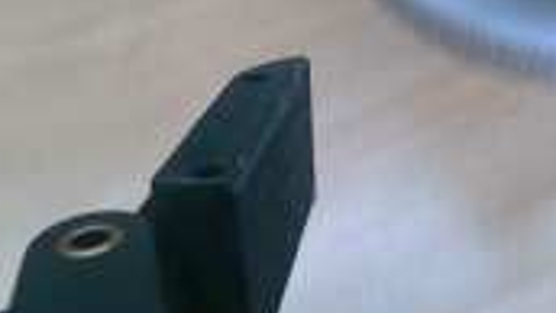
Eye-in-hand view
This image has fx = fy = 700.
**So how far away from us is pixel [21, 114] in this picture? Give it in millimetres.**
I'd estimate 219 millimetres.

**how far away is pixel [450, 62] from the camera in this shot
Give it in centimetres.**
21.8 centimetres from the camera.

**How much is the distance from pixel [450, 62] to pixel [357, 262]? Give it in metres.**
Around 0.074 metres, point to point.

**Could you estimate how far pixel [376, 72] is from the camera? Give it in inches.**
Roughly 8.6 inches.

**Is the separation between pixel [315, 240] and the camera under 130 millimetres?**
no

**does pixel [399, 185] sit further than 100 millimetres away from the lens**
yes

